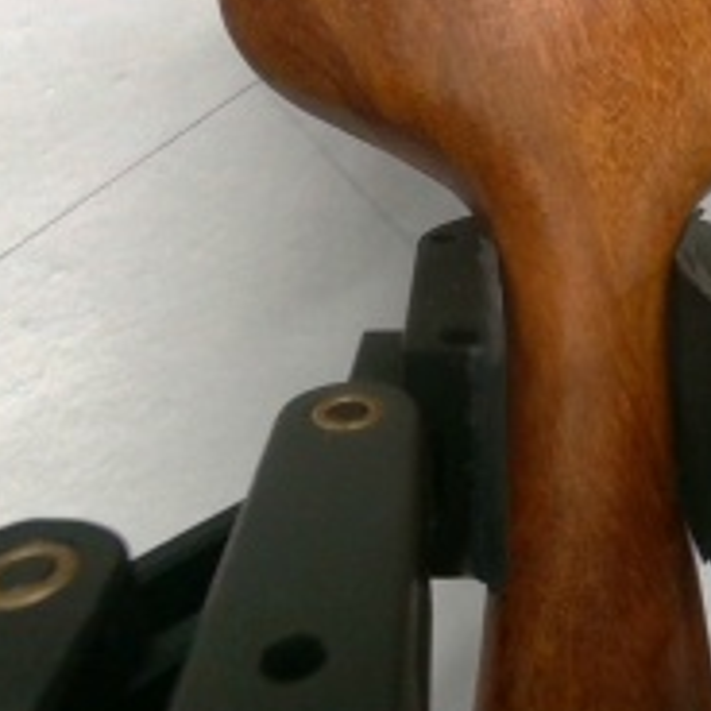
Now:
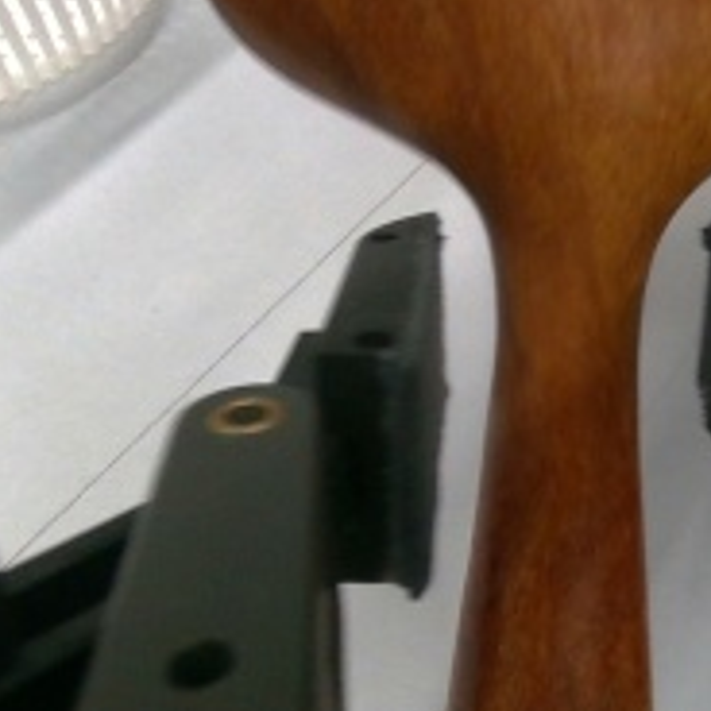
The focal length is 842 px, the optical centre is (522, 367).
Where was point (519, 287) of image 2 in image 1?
moved
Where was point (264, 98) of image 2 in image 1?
out of view
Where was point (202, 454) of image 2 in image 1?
on the gripper
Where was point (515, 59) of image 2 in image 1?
moved
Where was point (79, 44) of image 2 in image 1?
out of view
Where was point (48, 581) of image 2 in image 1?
on the gripper
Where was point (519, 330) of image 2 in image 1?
moved
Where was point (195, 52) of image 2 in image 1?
out of view
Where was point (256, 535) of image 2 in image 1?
on the gripper
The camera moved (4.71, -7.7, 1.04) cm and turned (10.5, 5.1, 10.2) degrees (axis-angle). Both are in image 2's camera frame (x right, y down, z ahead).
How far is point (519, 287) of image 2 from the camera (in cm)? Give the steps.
Match in image 1: it moved, so can't triangulate
Depth ≈ 9.3 cm
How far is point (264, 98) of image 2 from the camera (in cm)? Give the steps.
Match in image 1: out of view, so can't triangulate
Depth ≈ 24.2 cm
